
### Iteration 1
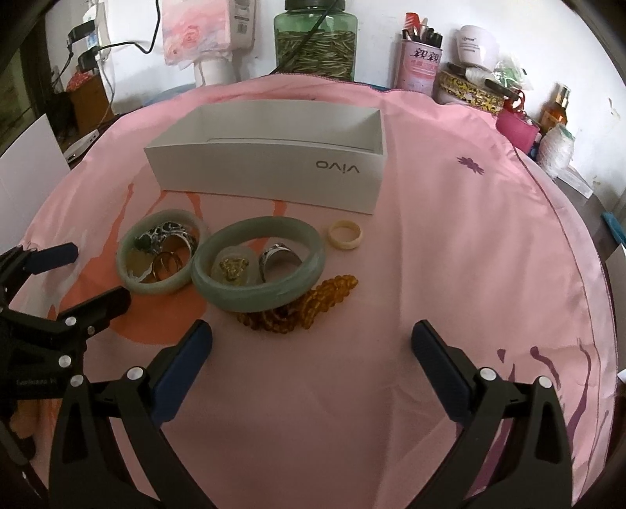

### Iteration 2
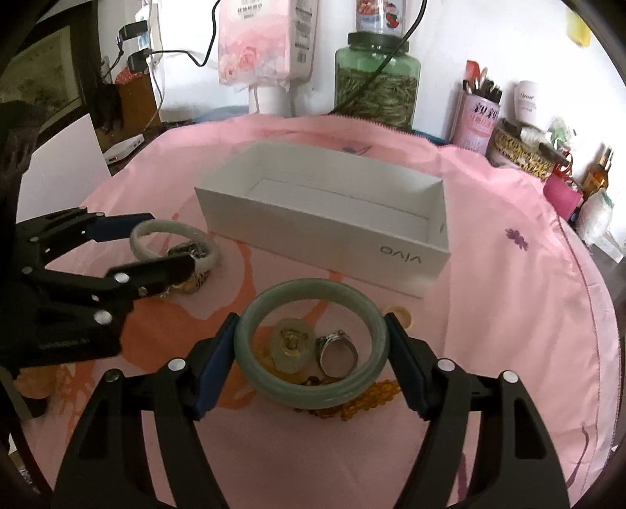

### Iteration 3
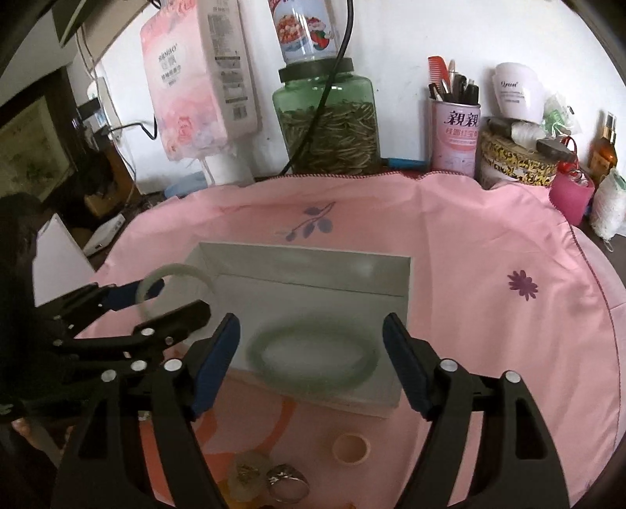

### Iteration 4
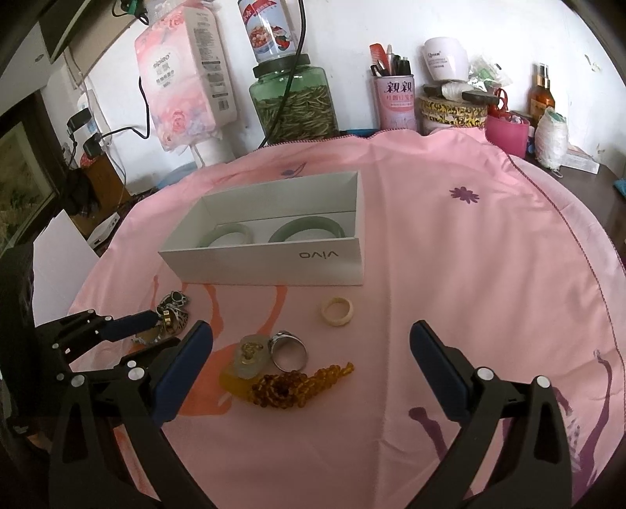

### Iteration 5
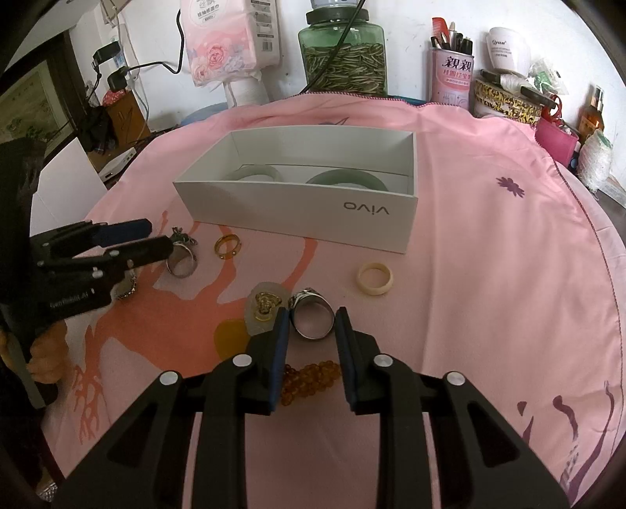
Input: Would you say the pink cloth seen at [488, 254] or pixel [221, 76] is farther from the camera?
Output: pixel [221, 76]
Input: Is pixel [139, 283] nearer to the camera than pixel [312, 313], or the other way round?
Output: pixel [312, 313]
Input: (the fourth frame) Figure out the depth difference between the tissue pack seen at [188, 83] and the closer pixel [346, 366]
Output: 0.123 m
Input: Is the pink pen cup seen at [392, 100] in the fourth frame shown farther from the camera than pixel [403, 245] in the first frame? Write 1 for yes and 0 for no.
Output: 1
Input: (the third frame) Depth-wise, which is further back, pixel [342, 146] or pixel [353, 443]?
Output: pixel [342, 146]
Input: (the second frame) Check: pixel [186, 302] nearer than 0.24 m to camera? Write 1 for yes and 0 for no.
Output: 1
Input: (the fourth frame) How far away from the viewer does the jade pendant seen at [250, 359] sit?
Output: 0.143 m
